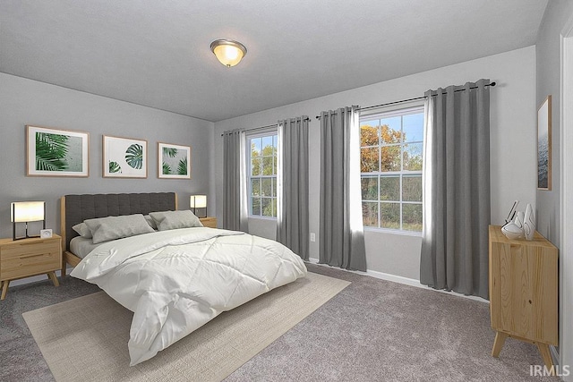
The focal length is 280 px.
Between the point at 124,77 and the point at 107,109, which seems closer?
the point at 124,77

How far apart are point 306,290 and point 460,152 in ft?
7.36

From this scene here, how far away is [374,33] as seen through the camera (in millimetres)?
2436

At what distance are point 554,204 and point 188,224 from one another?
13.2 ft

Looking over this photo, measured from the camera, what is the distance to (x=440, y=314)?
2566 millimetres

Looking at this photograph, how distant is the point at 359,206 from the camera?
372 centimetres

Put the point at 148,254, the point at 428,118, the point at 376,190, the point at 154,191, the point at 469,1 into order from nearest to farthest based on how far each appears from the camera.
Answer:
the point at 469,1, the point at 148,254, the point at 428,118, the point at 376,190, the point at 154,191

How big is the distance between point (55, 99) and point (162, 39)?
7.21 feet

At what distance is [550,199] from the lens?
2014 millimetres

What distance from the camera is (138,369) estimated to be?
1.79 meters

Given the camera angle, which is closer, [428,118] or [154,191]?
[428,118]

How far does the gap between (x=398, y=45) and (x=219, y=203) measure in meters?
4.17

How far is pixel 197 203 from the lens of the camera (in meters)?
4.94

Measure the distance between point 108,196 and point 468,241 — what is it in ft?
15.3

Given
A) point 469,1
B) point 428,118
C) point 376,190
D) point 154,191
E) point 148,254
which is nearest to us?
point 469,1

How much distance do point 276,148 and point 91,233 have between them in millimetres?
2950

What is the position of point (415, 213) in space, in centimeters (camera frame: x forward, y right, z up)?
(342, 161, -28)

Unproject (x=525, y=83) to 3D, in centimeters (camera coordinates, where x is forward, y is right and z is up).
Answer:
(267, 233, 104)

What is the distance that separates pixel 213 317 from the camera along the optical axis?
2.24 m

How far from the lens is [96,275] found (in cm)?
242

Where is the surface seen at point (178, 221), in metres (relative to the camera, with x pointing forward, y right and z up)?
(4.09, -1.60, -0.45)

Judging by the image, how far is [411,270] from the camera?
11.0 feet
